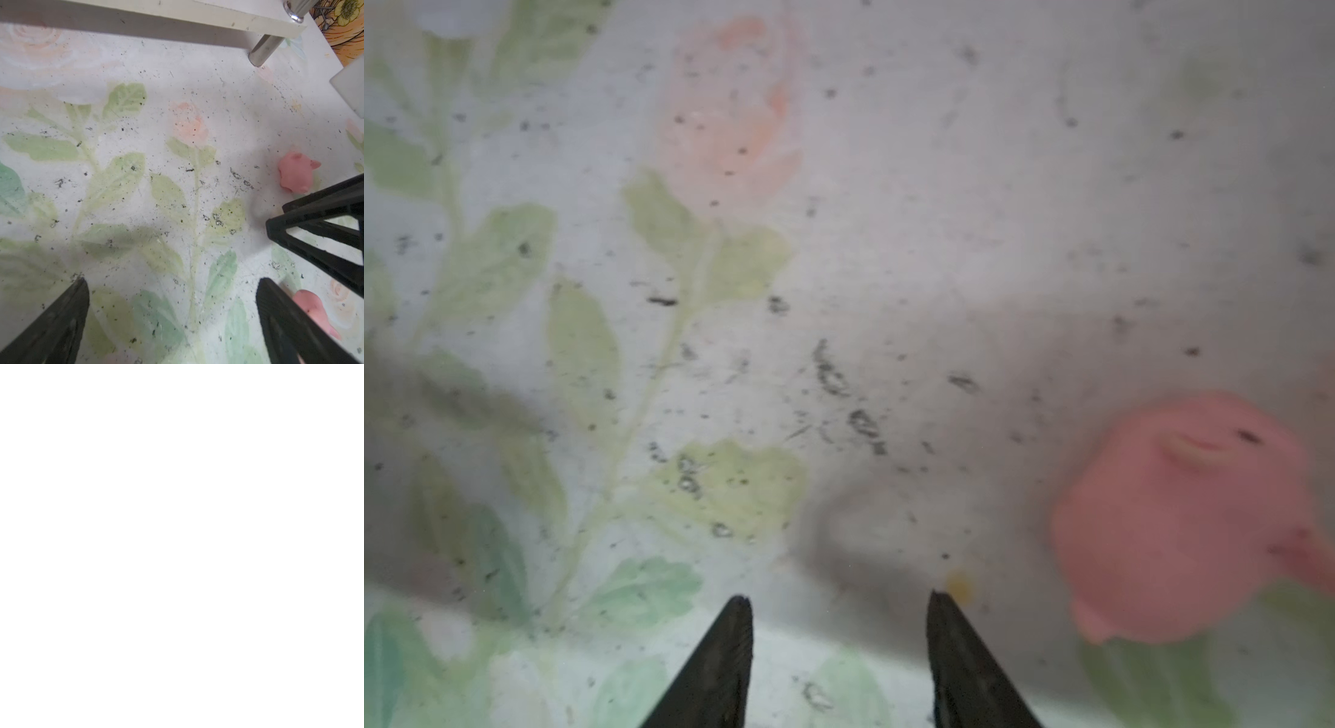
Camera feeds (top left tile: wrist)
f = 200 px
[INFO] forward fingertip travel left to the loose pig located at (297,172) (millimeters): 140
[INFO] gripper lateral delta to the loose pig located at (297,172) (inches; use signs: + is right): 5.4
